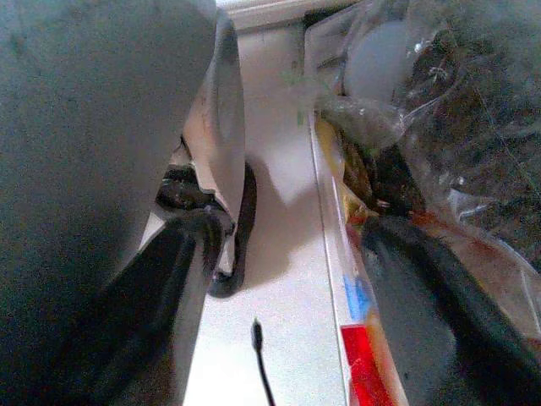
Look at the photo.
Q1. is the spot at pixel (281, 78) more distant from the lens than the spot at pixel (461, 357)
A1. yes

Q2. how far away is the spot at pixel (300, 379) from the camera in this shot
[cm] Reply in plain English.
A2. Along the camera's viewing axis, the spot at pixel (300, 379) is 55.9 cm out.

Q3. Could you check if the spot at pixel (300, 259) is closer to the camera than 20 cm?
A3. no

